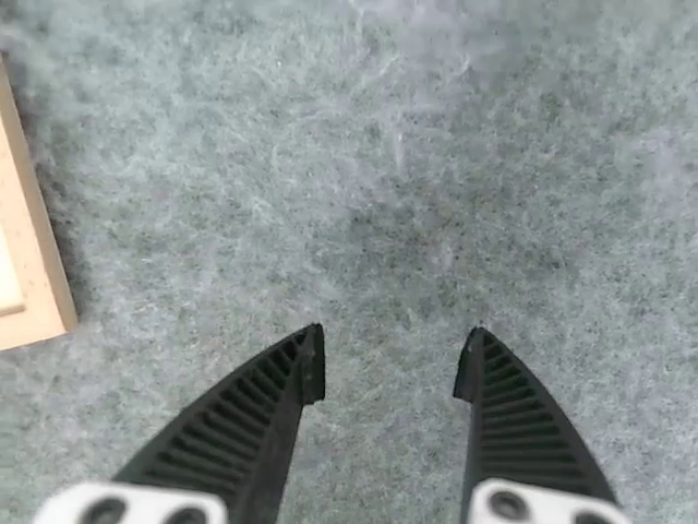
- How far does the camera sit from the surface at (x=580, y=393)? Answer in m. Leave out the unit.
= 0.17
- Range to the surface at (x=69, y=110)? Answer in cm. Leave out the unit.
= 16
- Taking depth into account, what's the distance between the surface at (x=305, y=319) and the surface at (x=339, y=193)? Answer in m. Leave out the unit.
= 0.04
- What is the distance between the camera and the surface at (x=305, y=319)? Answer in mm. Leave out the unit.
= 163
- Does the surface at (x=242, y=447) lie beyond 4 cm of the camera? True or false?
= True
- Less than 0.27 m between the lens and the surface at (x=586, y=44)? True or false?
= True
